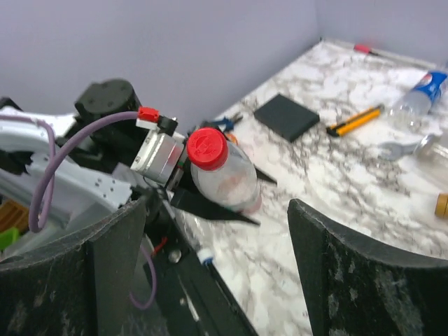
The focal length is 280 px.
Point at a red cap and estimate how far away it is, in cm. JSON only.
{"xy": [207, 150], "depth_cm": 20.9}
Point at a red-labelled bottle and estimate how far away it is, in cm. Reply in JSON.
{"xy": [226, 175], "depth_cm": 26.3}
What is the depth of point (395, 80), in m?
0.702
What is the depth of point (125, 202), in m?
0.549
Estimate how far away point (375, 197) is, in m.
0.536
